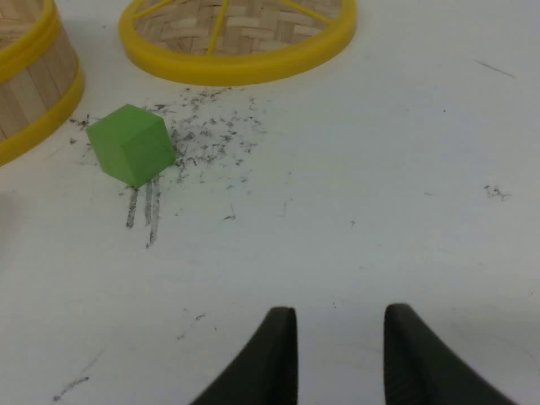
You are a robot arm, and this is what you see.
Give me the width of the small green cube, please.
5.0 cm, roughly.
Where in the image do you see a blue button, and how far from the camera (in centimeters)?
This photo doesn't show any blue button.
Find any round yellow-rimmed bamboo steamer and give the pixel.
(3, 106)
